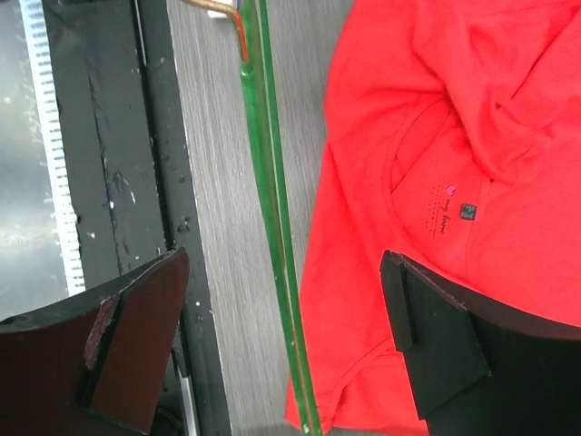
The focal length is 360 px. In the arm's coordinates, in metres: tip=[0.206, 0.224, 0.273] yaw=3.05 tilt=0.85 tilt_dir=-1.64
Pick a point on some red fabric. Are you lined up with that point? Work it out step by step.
Red fabric: at (452, 104)
Where the gripper would land if lowered vertically: (293, 226)
Gap right in the image ≈ 0.174 m
Gap up in the image ≈ 0.138 m
Image right, in the arm's axes = (cos(yaw), sin(yaw)) = (cos(3.05), sin(3.05)) = (-0.996, 0.091)
Image up, in the arm's axes = (-sin(yaw), cos(yaw)) = (-0.091, -0.996)
Move = gap right × image right + gap up × image up = 0.174 × (-0.996, 0.091) + 0.138 × (-0.091, -0.996) = (-0.186, -0.122) m
Goal = tip + move = (0.206, 0.224) + (-0.186, -0.122) = (0.020, 0.102) m
Length of the move = √((-0.186)² + (-0.122)²) = 0.222 m
Lined up (within 0.02 m)? 0.222 ≥ 0.02, so no
